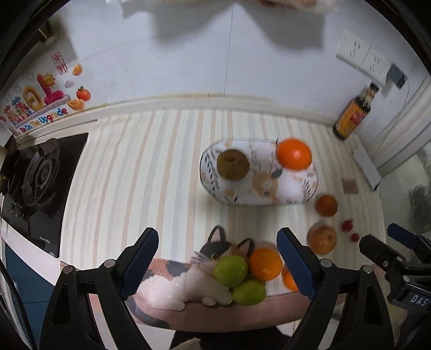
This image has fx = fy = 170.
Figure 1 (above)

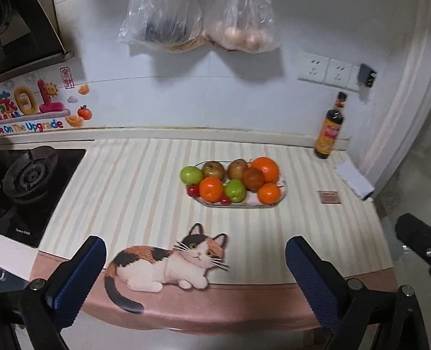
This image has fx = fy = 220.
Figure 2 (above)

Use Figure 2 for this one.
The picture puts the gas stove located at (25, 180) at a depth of 54.5 cm.
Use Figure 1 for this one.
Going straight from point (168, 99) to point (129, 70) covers 14.5 cm.
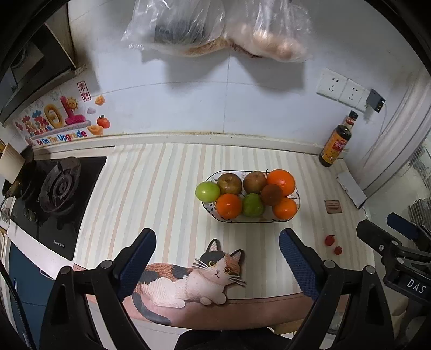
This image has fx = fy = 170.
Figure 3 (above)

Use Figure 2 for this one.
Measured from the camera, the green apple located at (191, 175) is 54.5 cm away.
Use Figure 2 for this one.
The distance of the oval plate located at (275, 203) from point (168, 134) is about 42.5 cm.
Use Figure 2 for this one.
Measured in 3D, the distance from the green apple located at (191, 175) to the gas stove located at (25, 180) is 59.1 cm.
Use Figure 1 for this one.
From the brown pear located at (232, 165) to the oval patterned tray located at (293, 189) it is 16.0 cm.
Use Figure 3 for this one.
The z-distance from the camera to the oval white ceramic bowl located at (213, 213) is 40.9 cm.
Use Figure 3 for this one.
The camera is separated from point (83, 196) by 43.2 cm.
